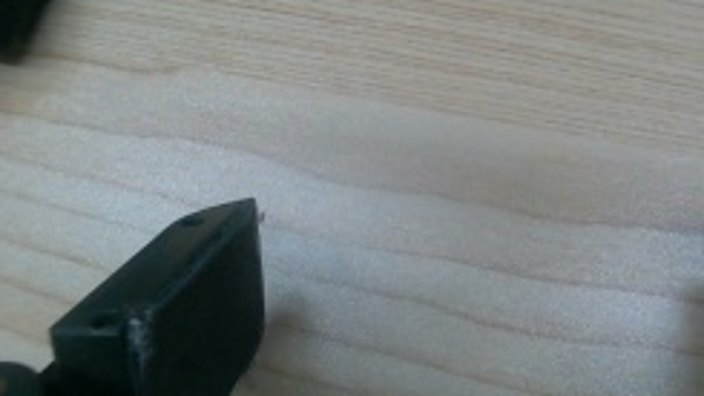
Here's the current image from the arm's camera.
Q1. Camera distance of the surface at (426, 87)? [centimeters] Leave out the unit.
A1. 12.6

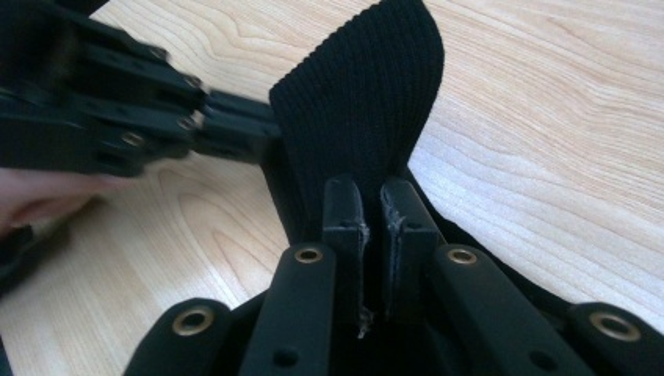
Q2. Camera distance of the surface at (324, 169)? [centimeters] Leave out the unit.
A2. 12.2

